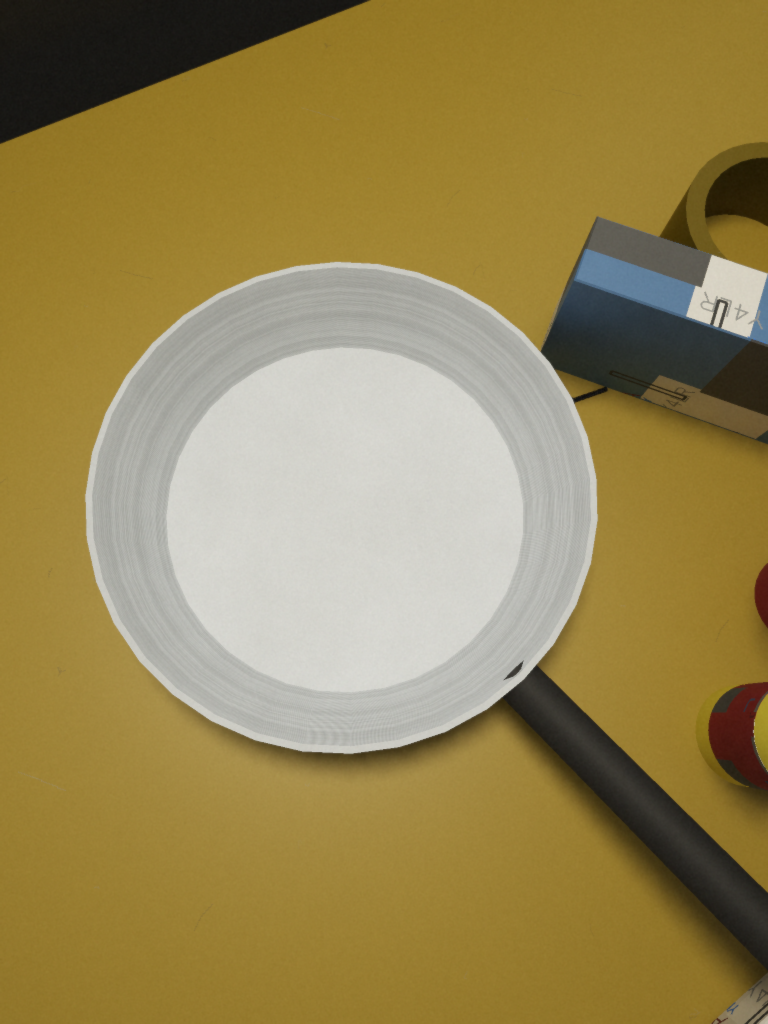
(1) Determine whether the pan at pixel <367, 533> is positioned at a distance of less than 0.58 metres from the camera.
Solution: Yes.
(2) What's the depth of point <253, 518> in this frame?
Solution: Approximately 0.396 metres.
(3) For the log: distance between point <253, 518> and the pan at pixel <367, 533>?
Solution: It's about 0.060 metres.
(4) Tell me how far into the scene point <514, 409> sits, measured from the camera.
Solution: Close to 0.399 metres.
